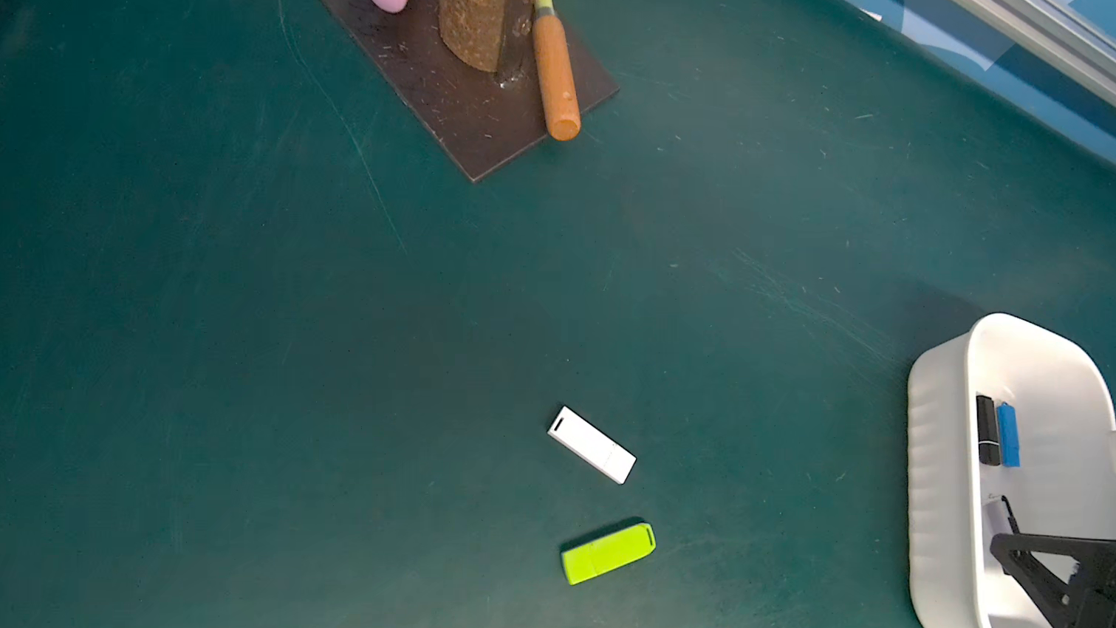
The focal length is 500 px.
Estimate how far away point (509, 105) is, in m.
0.330
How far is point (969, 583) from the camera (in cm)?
32.3
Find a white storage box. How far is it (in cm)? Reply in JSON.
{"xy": [928, 476], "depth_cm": 37.0}
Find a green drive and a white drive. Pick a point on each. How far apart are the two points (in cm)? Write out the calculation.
Green drive: pixel (609, 552), depth ≈ 29.5 cm
White drive: pixel (591, 445), depth ≈ 30.1 cm
Gap in the image plane ≈ 5.9 cm
Depth gap = 30.1 - 29.5 = 0.6 cm
Total distance = √(gap in the image plane² + depth gap²) = √(5.9² + 0.6²) = 5.9 cm
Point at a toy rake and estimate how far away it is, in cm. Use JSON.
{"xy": [558, 71], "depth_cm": 32.1}
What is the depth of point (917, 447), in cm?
38.4
